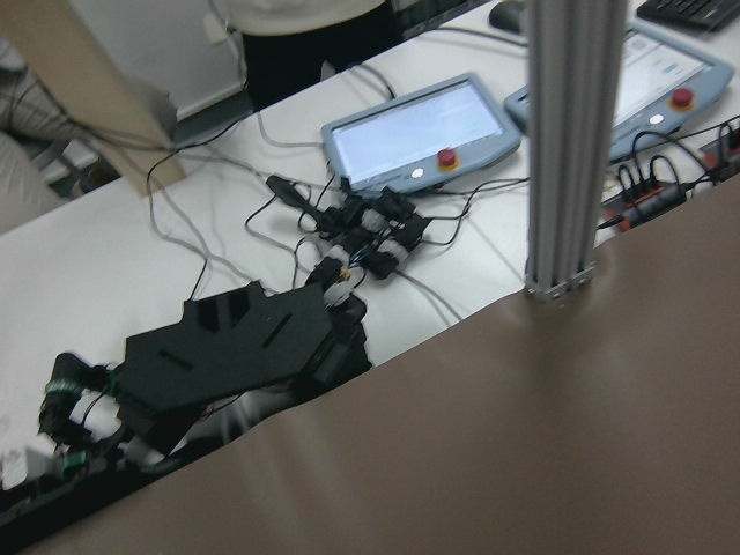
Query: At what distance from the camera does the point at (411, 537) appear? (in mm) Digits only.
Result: 481
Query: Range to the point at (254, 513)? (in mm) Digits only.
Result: 524
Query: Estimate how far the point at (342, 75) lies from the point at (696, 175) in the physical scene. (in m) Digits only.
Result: 0.69
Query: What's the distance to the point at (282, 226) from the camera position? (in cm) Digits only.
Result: 90
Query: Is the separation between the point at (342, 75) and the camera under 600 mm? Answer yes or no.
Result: no
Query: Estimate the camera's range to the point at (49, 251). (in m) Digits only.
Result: 1.00
